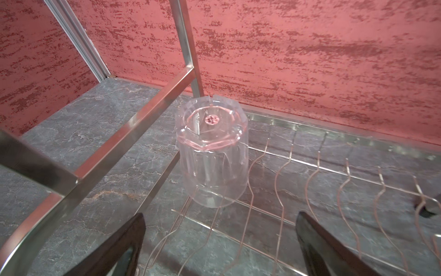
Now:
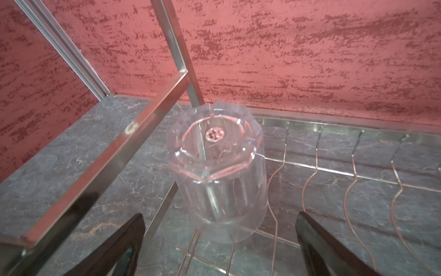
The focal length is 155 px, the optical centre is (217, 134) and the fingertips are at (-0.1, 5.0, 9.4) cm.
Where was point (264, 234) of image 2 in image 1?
[242, 203]
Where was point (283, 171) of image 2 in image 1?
[266, 160]
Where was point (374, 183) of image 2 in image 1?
[336, 175]
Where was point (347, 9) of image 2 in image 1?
[330, 30]
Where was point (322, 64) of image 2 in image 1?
[308, 73]
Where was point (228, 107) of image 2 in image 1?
[224, 101]
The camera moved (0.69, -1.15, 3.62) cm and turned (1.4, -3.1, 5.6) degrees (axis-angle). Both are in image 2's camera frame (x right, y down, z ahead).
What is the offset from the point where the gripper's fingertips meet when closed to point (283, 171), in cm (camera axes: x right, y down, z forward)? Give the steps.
Same point in image 1: (266, 160)
Lens distortion: small
Without the rotation = (266, 160) rotated by (-1.4, 3.1, -5.6) degrees = (278, 159)
Parallax in y = 159 - 171 = -12 px
Pixels from centre = 159 - 134 = 25 px
Depth = (focal length * move down - pixels from centre * move ahead) / parallax = (155 * (-1.15) - 25 * 3.62) / (-12) = (-178.25 - 90.5) / (-12) = -268.75 / (-12) = 22.4 cm
Right of the camera: about 9.4 cm
Down from the camera: about 5.1 cm
Offset = (right, down, depth) - fingertips = (9.4, 5.1, 22.4) - (-0.1, 5.0, 9.4) = (9.5, 0.1, 13.0) cm
Is that point where the fingertips would close? no
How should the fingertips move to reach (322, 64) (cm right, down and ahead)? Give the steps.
Same point in image 1: (308, 73)
Lens distortion: small
Without the rotation = (308, 73) rotated by (-1.4, 3.1, -5.6) degrees = (312, 66)
Parallax in x = 312 - 322 = -10 px
Pixels from centre = 312 - 217 = 95 px
Depth = (focal length * move right - pixels from centre * move ahead) / parallax = (155 * 0.69 - 95 * 3.62) / (-10) = (106.95 - 343.9) / (-10) = -236.95 / (-10) = 23.7 cm
Right of the camera: about 16.0 cm
Down from the camera: about -10.1 cm
Offset = (right, down, depth) - fingertips = (16.0, -10.1, 23.7) - (-0.1, 5.0, 9.4) = (16.1, -15.1, 14.3) cm
Is that point where the fingertips would close? no
